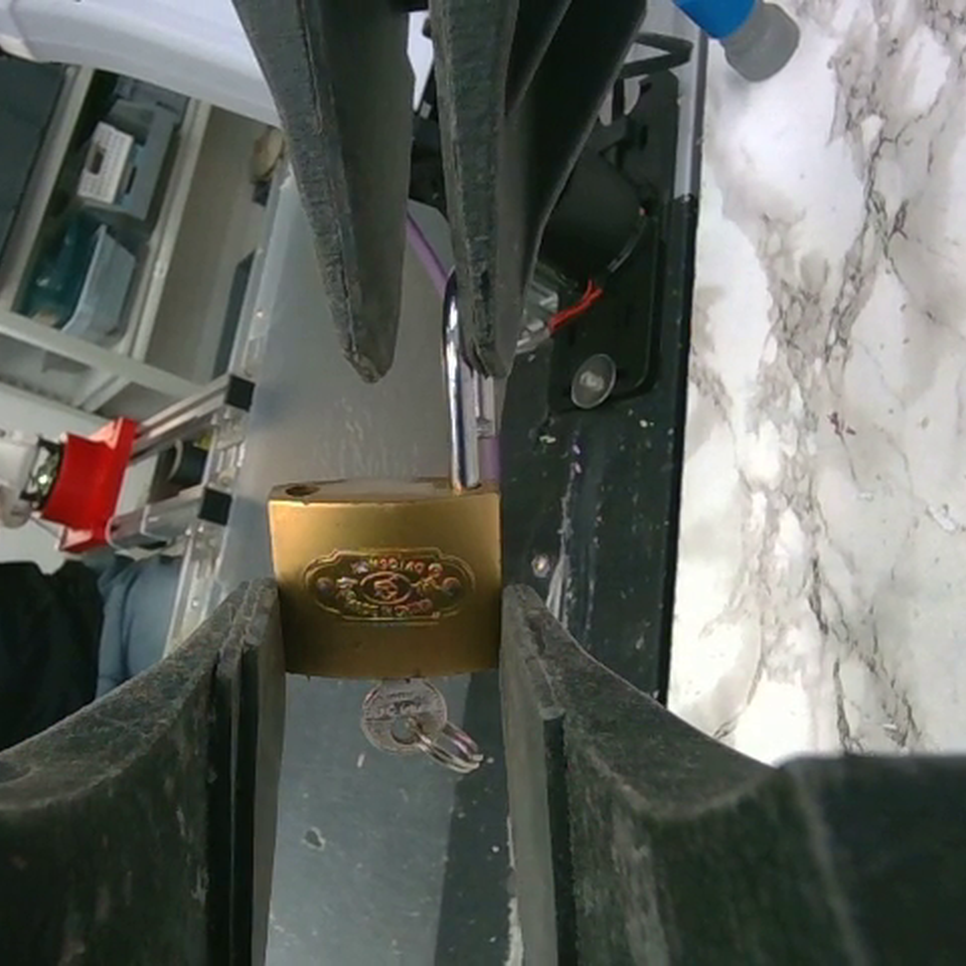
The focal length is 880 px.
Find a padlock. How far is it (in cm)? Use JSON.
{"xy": [383, 542], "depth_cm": 13.7}
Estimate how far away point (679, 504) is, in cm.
40.3
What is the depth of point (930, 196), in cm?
34.6
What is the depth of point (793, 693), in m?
0.332
